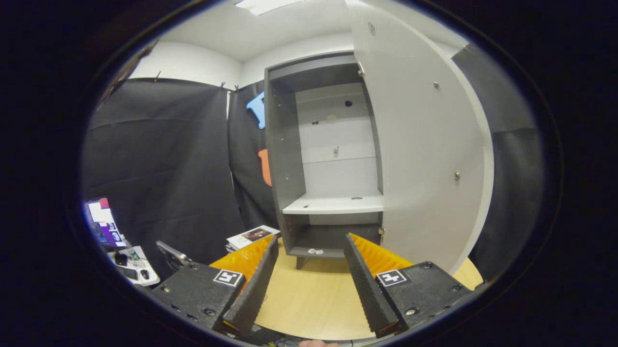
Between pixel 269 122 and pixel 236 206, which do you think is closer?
pixel 269 122

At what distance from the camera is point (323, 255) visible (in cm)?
49.1

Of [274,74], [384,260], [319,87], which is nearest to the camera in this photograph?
[384,260]

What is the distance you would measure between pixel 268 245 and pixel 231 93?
57.47 inches

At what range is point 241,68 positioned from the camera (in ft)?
3.914

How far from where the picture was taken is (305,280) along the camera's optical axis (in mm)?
458

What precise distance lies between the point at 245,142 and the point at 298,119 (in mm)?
551

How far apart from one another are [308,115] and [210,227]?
1032 millimetres

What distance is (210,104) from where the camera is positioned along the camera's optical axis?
2.972 ft

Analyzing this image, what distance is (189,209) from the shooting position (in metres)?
0.746

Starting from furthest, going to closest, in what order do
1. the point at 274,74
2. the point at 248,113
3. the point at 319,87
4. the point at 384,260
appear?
the point at 248,113
the point at 319,87
the point at 274,74
the point at 384,260

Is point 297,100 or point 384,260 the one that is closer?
point 384,260

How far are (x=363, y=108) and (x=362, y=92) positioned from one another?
10.0cm

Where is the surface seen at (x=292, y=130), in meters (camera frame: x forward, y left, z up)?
(0.666, 0.079, 0.237)

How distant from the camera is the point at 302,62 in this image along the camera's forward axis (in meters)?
0.440

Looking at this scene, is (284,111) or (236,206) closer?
(284,111)

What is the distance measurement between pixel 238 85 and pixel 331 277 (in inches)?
70.23

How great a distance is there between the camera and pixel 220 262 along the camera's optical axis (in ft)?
0.272

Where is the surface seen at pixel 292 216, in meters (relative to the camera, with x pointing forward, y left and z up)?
(0.599, 0.072, -0.180)

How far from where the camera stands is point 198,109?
0.812 m

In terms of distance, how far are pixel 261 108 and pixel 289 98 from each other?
49.4 cm

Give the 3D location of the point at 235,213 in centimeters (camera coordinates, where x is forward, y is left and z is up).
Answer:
(108.5, 58.9, -32.6)

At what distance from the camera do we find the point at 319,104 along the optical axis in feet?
2.265
